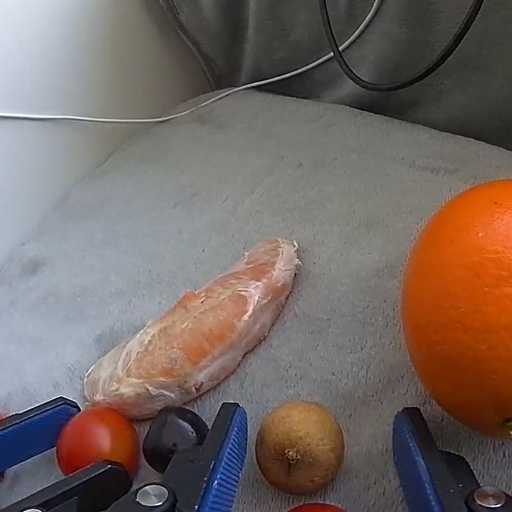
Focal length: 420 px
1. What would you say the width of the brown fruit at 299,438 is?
Somewhere near 25 mm.
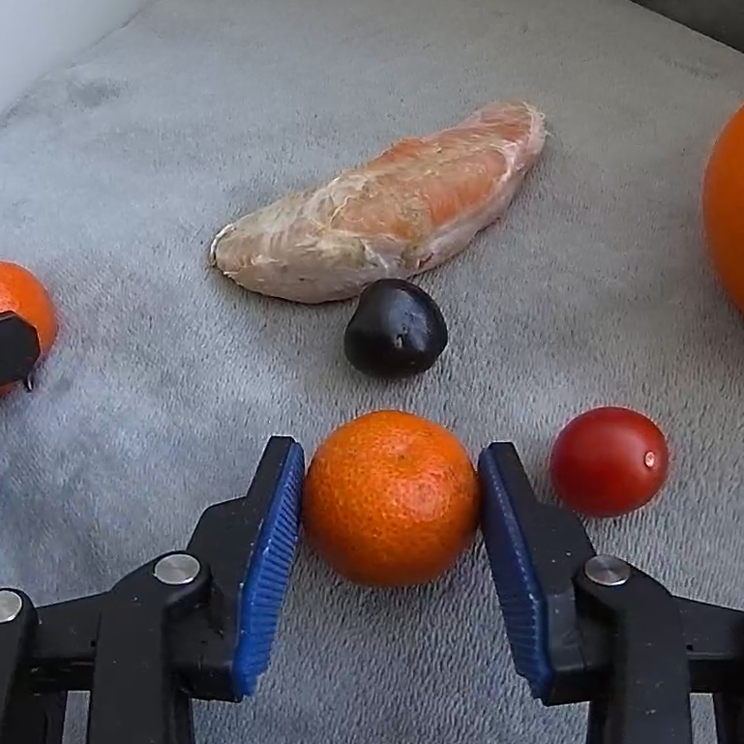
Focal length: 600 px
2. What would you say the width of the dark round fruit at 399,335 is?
Somewhere near 22 mm.
